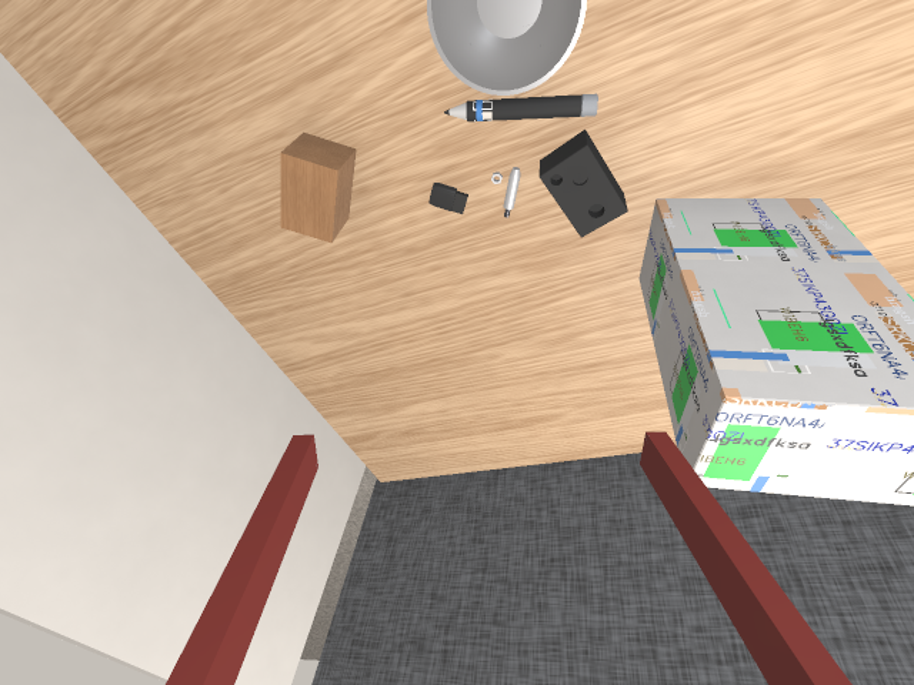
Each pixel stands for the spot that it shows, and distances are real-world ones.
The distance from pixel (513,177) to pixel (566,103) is 7.9 cm.
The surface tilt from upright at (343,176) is 1°.
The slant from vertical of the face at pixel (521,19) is 90°.
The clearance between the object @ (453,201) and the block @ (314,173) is 8.1 cm.
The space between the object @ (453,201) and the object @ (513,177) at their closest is 3.6 cm.
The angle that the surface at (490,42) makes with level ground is 45°.
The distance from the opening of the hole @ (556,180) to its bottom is 1.2 cm.
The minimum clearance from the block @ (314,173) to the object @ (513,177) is 15.2 cm.
